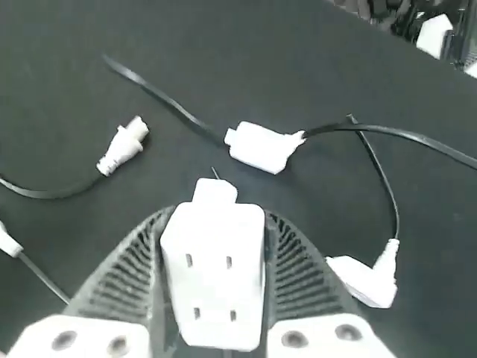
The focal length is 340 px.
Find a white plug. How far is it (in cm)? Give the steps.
Position in the image: (258, 147)
Opposite edges: (224, 142), (292, 153)
Apparent size = sqrt((292 - 224)^2 + (153 - 142)^2) = 69 px
Real size: about 6.0 cm
Depth = focal length * real size / apparent size = 340 * 6.0 / 69 = 29.6 cm
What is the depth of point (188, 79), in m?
0.320
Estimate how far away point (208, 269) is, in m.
0.114
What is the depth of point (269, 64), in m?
0.337
